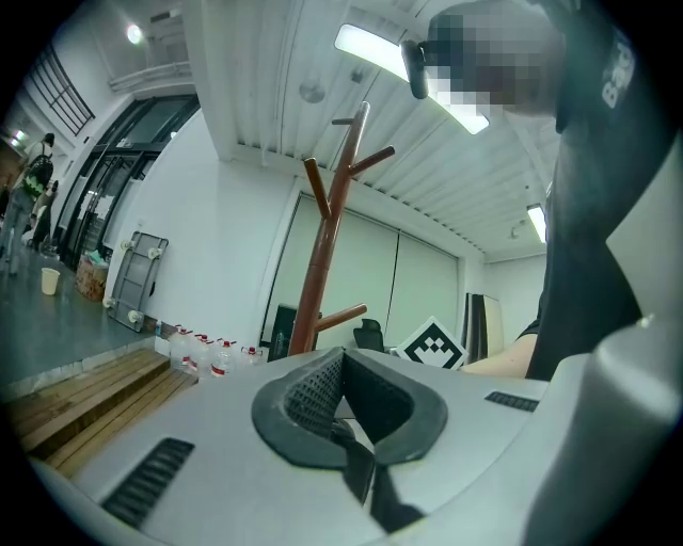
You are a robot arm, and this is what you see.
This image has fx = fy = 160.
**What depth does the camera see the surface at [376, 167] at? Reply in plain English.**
Around 1.92 m.

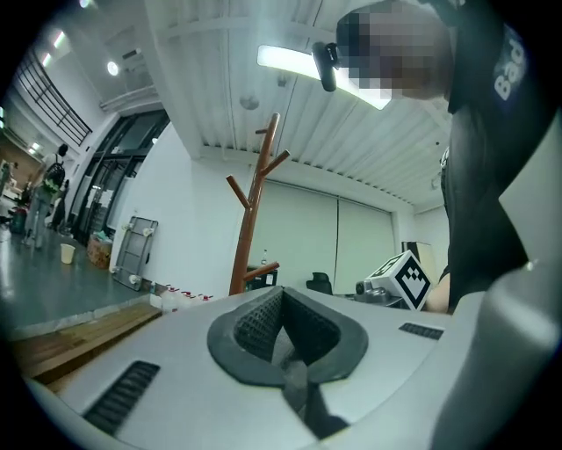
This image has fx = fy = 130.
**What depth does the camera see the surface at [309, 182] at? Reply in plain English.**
Around 2.44 m.

